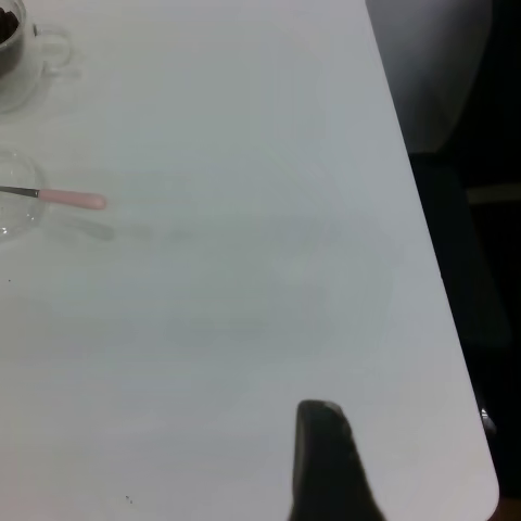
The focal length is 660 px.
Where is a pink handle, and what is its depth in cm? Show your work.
Pixel: (93, 201)
Opposite edges: (38, 195), (105, 202)
Apparent span = √((105 − 38)² + (202 − 195)²) = 67 px
Physical span ≈ 5.6 cm
Distance = focal length × physical span / apparent span = 660 × 5.6 / 67 = 55.2 cm
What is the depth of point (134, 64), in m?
0.61
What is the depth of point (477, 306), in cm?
75.0
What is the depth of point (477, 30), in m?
0.85
